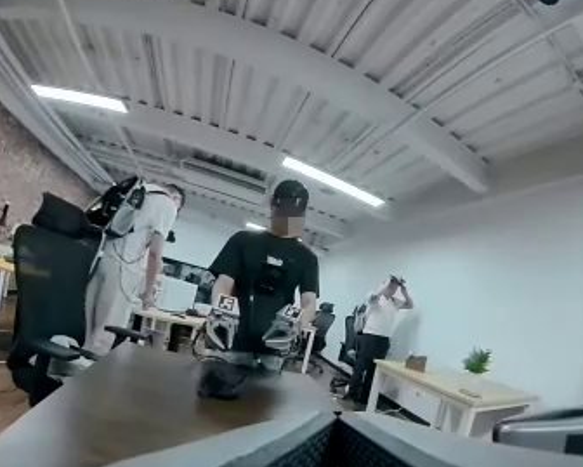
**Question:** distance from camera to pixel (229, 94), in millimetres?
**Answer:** 2744 mm

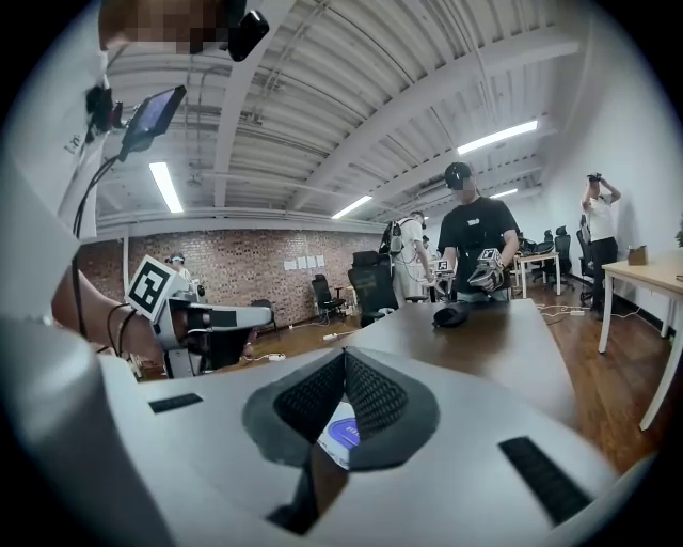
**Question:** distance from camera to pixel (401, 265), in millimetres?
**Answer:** 1801 mm

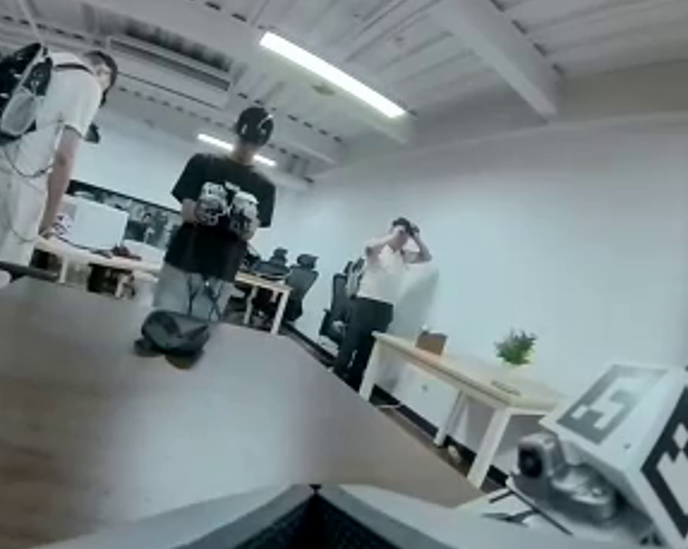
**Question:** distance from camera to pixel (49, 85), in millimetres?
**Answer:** 1097 mm

